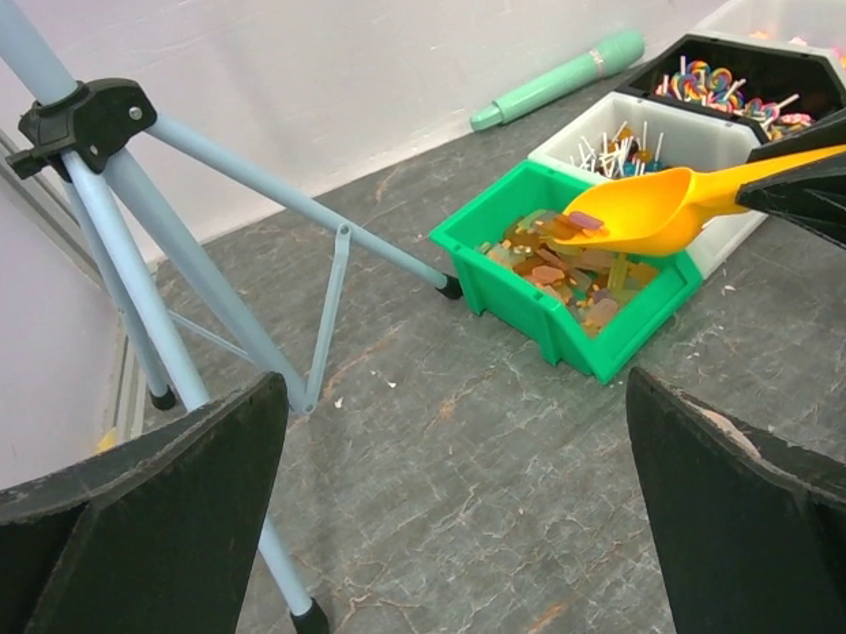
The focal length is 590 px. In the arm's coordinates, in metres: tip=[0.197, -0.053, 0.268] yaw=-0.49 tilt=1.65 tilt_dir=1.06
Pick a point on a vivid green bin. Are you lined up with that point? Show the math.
Vivid green bin: pixel (534, 187)
Going straight down, the gripper lands: below the picture
Error right in the picture ≈ 0.022 m
Error up in the picture ≈ 0.350 m
Picture right, in the arm's axes = (cos(yaw), sin(yaw)) = (cos(-0.49), sin(-0.49)) = (0.882, -0.471)
Picture up, in the arm's axes = (-sin(yaw), cos(yaw)) = (0.471, 0.882)
Move = error right * picture right + error up * picture up = 0.022 * (0.882, -0.471) + 0.350 * (0.471, 0.882) = (0.184, 0.298) m
Target = tip + move = (0.197, -0.053) + (0.184, 0.298) = (0.381, 0.245) m
Length of the move = sqrt(0.184^2 + 0.298^2) = 0.350 m
Lined up (within 0.02 m)? 0.350 >= 0.02, so no
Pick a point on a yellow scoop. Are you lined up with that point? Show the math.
Yellow scoop: pixel (654, 207)
Going straight down, the gripper lands: below the picture
Error right in the picture ≈ 0.099 m
Error up in the picture ≈ 0.232 m
Picture right, in the arm's axes = (cos(yaw), sin(yaw)) = (cos(-0.49), sin(-0.49)) = (0.882, -0.471)
Picture up, in the arm's axes = (-sin(yaw), cos(yaw)) = (0.471, 0.882)
Move = error right * picture right + error up * picture up = 0.099 * (0.882, -0.471) + 0.232 * (0.471, 0.882) = (0.197, 0.158) m
Target = tip + move = (0.197, -0.053) + (0.197, 0.158) = (0.394, 0.105) m
Length of the move = sqrt(0.197^2 + 0.158^2) = 0.253 m
Lined up (within 0.02 m)? 0.253 >= 0.02, so no
